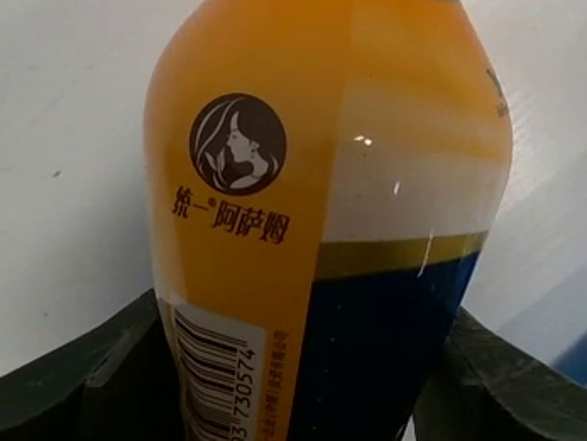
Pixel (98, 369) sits 3.6 inches from the camera.
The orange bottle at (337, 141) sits 3.2 inches from the camera.
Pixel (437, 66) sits 3.4 inches from the camera.
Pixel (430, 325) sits 3.7 inches from the camera.
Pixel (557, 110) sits 5.9 inches from the camera.
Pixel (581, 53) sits 5.7 inches from the camera.
